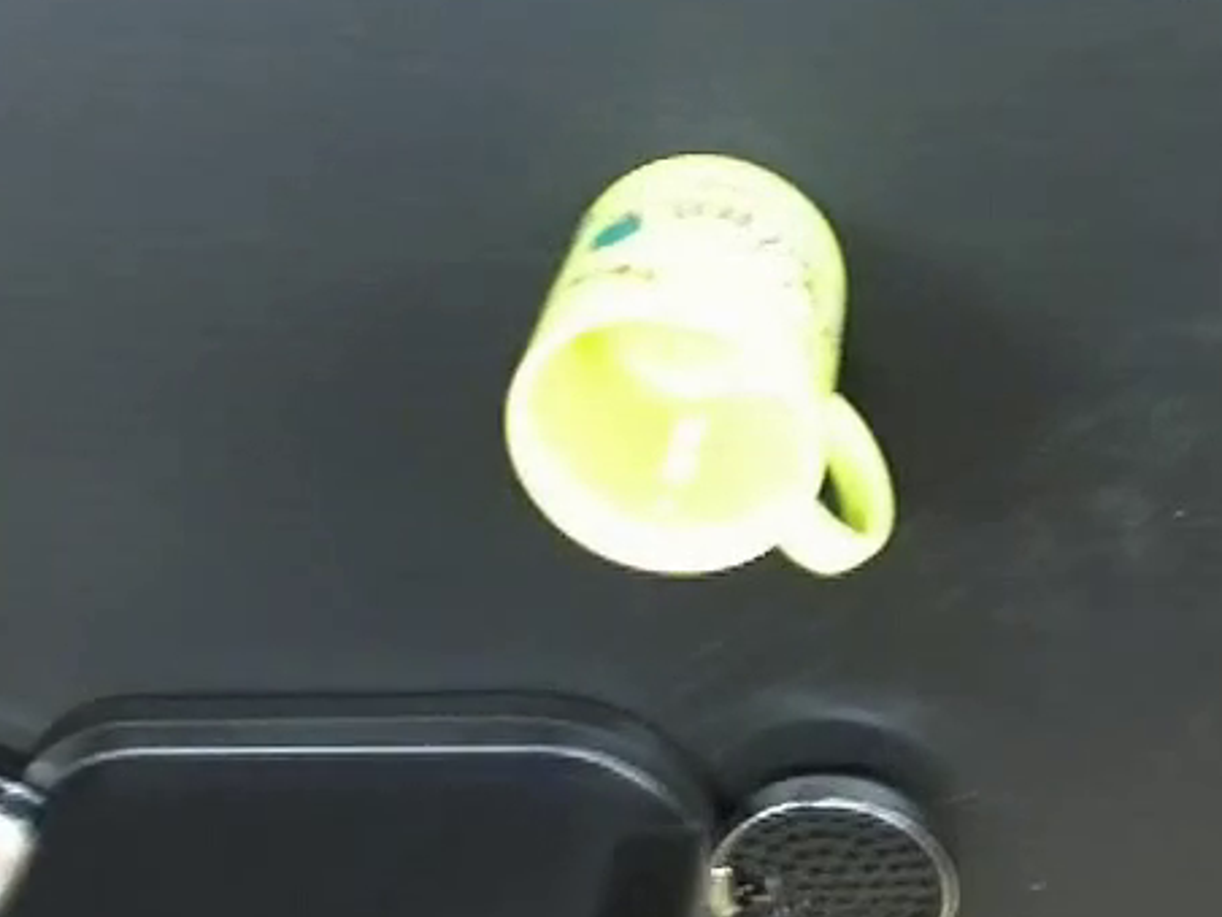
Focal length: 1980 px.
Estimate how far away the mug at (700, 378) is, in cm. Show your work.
Actual size ≈ 12.4 cm
Endpoints: (700, 155), (700, 572)
Size in the image = 572 - 155 = 417 px
Distance = focal length * actual size / size in the image = 1980 * 12.4 / 417 = 58.9 cm
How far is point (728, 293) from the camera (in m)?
0.53
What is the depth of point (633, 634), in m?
0.71
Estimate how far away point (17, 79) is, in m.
0.59
